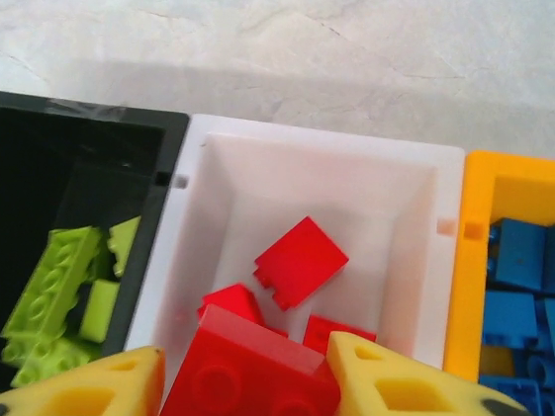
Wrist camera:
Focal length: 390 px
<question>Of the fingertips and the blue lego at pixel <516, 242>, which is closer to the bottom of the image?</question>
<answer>The fingertips.</answer>
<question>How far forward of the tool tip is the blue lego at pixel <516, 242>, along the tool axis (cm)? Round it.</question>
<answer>9 centimeters.</answer>
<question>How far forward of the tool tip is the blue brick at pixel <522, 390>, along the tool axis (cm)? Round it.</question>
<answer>6 centimeters.</answer>
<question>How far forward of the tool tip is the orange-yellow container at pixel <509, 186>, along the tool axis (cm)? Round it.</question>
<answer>8 centimeters.</answer>
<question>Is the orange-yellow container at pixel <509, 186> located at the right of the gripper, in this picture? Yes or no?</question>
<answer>Yes.</answer>
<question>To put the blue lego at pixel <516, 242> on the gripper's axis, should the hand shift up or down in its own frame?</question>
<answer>Down.</answer>
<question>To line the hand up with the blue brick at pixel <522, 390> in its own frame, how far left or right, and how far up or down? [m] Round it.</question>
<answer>Right: 0.13 meters and down: 0.08 meters.</answer>
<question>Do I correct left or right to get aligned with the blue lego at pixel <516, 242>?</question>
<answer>Right.</answer>
